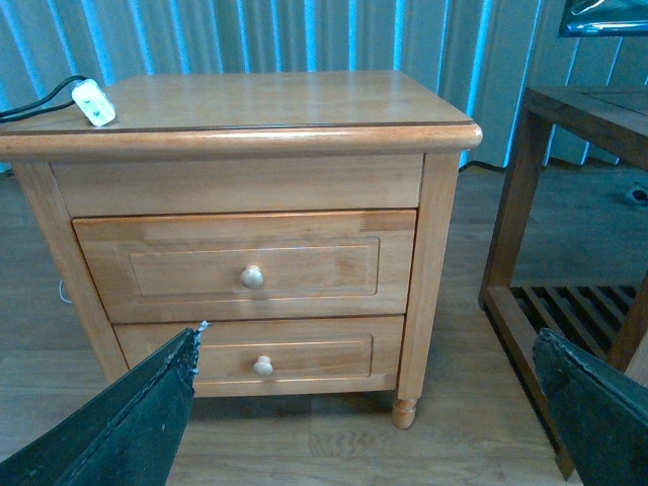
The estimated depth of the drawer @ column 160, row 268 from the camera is 46.6 cm.
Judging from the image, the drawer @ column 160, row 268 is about 37.1 cm long.
